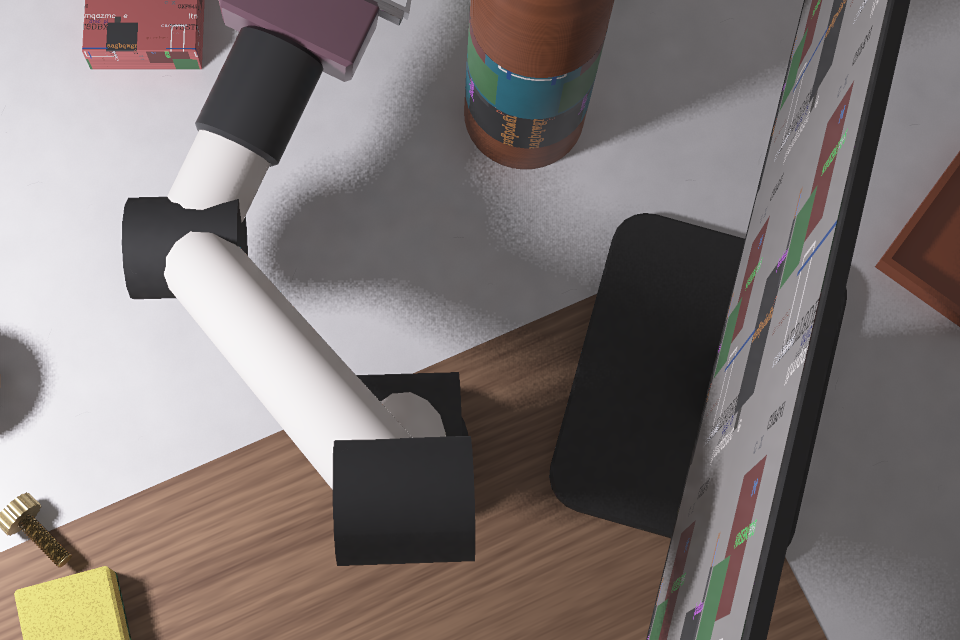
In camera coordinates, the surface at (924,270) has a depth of 43.7 inches.
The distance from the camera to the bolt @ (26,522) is 40.3 inches.
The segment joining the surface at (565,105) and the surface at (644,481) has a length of 10.1 inches.
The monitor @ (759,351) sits 31.4 inches from the camera.
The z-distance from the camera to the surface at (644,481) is 41.5 inches.
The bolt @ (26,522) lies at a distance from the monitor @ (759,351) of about 20.0 inches.
